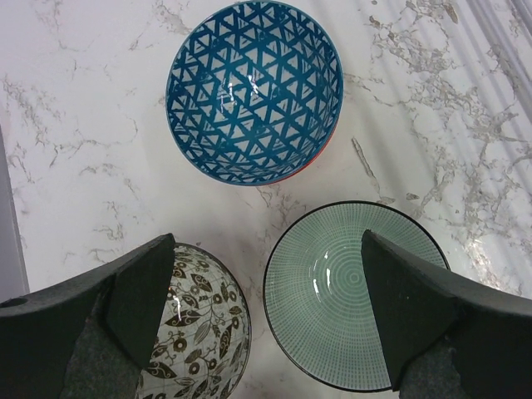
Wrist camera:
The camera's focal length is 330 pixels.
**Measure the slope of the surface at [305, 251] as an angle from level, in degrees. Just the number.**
52

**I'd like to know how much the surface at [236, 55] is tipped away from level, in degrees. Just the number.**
61

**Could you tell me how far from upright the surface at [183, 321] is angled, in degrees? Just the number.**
78

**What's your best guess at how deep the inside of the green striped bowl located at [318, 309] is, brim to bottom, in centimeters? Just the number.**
4

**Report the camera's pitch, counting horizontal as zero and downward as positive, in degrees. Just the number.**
74

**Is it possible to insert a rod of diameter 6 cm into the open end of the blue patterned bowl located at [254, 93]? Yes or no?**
Yes.

